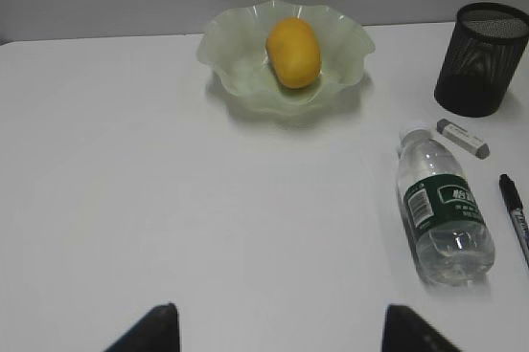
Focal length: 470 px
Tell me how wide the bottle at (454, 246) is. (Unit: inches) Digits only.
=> 2.2
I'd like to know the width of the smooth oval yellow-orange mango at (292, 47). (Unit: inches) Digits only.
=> 2.4
